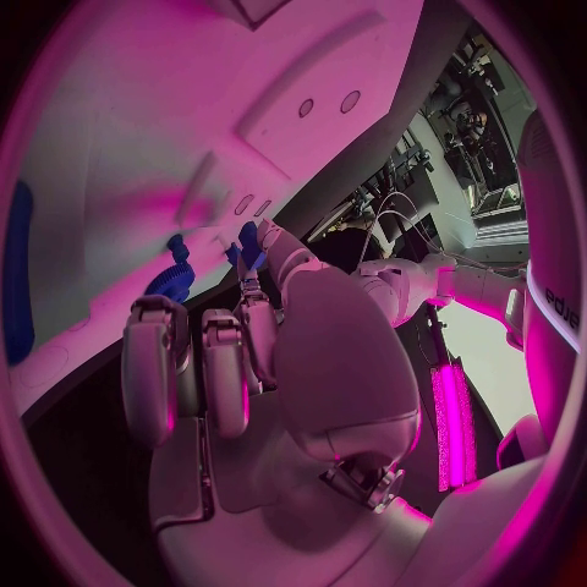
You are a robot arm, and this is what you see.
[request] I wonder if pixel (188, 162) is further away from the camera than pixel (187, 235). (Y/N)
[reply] N
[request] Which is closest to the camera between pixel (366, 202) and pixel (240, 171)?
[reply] pixel (240, 171)
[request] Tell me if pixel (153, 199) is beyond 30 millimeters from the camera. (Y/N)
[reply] Y
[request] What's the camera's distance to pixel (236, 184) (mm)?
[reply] 110 millimeters
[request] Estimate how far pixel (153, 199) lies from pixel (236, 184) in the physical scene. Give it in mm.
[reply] 60 millimeters
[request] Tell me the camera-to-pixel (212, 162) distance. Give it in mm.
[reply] 80 millimeters
